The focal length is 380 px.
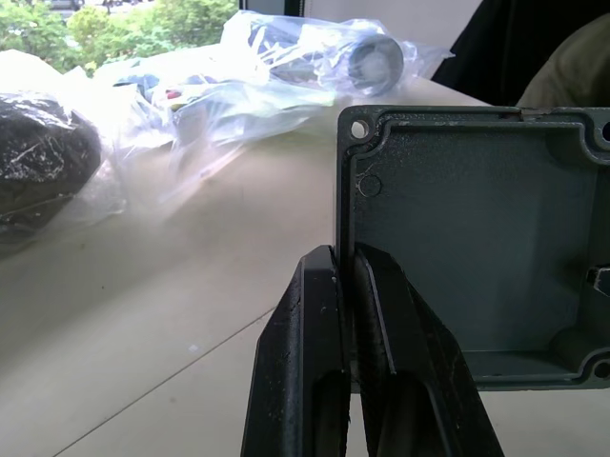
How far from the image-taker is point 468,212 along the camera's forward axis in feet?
0.328

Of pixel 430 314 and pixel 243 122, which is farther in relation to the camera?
pixel 243 122

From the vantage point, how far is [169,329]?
23.0 centimetres

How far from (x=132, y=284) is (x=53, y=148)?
10.1 cm

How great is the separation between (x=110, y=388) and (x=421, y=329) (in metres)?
0.198

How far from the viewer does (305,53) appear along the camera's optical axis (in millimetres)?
435

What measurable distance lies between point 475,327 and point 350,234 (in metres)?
0.048

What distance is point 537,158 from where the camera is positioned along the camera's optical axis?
0.097 m

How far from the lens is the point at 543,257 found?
10.1 centimetres

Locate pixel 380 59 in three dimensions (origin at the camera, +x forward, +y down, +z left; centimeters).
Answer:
(46.8, -21.0, -9.4)

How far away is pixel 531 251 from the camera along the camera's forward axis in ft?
0.332

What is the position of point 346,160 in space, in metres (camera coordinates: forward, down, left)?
(0.086, -0.015, -0.009)

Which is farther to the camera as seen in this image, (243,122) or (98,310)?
(243,122)

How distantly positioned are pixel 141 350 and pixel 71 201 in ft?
0.395

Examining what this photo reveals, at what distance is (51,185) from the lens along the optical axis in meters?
0.240

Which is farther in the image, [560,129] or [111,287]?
[111,287]

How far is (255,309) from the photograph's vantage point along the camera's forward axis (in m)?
0.247

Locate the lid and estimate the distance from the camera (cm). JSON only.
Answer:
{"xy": [476, 239], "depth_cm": 10.1}
